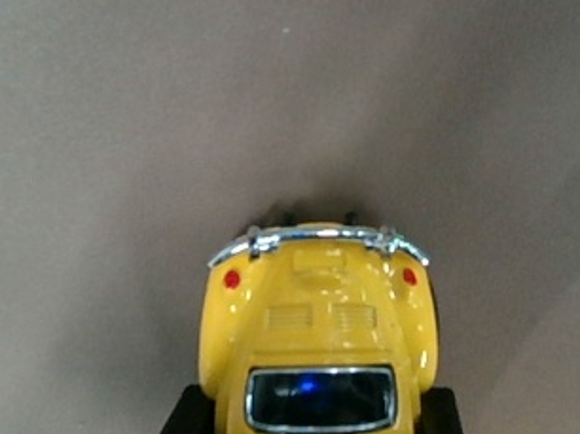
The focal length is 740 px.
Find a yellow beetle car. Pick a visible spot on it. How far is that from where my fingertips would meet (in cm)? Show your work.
Where the fingertips would meet: at (318, 428), depth: about 16.4 cm
Yellow beetle car: at (319, 419), depth: about 12.5 cm
Forward = object depth - fingertip depth = 12.5 - 16.4 = -3.9 cm
Right of the fingertips: about 0.3 cm
Down from the fingertips: about -1.6 cm
Distance = sqrt(forward^2 + right^2 + down^2) = sqrt((-3.9)^2 + 0.3^2 + (-1.6)^2) = 4.2 cm
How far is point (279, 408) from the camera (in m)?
0.124
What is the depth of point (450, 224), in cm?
15.2
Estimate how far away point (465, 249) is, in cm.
15.5
